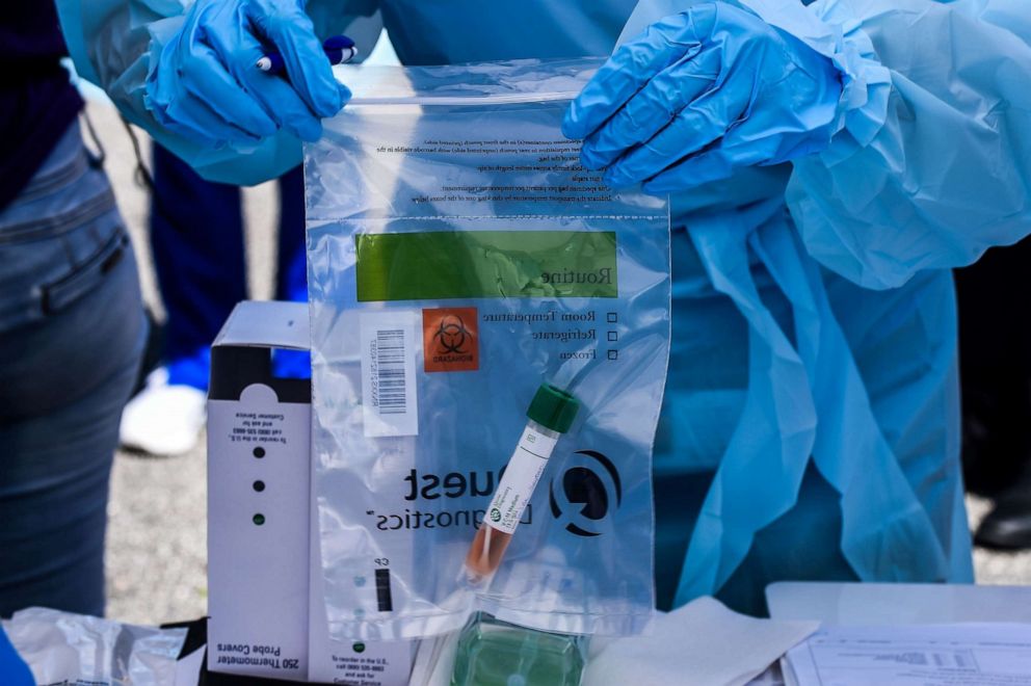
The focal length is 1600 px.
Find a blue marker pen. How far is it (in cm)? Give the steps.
Pixel: (328, 47)
Edges: (255, 66), (355, 47)
Apparent size = √((355 - 255)² + (66 - 47)²) = 102 px
Physical size ≈ 5.6 cm
Depth = focal length · physical size / apparent size = 1600 · 5.6 / 102 = 87.8 cm
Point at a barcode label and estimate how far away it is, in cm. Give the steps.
Pixel: (389, 373)
Edges: (387, 312), (391, 434)
Apparent size = √((391 - 387)² + (434 - 312)²) = 122 px
Physical size ≈ 6.4 cm
Depth = focal length · physical size / apparent size = 1600 · 6.4 / 122 = 83.9 cm
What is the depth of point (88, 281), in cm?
115.2
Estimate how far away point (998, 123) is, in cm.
88.7
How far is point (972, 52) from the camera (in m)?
0.876
